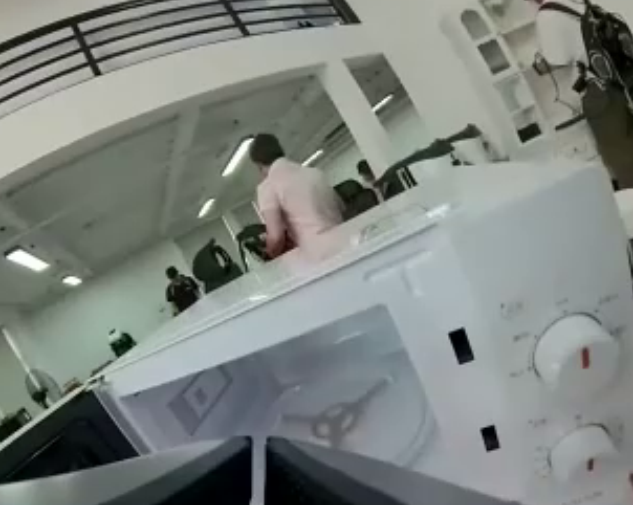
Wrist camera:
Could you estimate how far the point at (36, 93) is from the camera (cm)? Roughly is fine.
The camera is 186cm from the point at (36, 93).

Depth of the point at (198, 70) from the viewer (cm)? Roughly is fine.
I'd say 235cm.

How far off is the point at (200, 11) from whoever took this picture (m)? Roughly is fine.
About 2.60m from the camera.

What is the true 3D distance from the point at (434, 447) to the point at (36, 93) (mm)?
Straight line: 3183mm.

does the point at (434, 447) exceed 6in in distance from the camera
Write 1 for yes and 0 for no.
1

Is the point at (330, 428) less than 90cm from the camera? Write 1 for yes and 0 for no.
1

